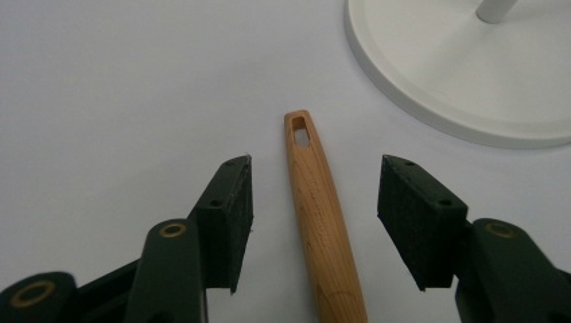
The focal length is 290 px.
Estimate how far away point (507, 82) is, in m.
0.191
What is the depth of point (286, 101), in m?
0.192
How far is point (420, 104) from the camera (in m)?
0.181
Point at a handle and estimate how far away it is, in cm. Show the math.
Position in the image: (323, 229)
Edges: (298, 224), (341, 214)
Size in the image = √((341 − 298)² + (224 − 214)²) = 44 px
Real size ≈ 2.2 cm
Distance = focal length × real size ÷ size in the image = 290 × 2.2 ÷ 44 = 14.5 cm
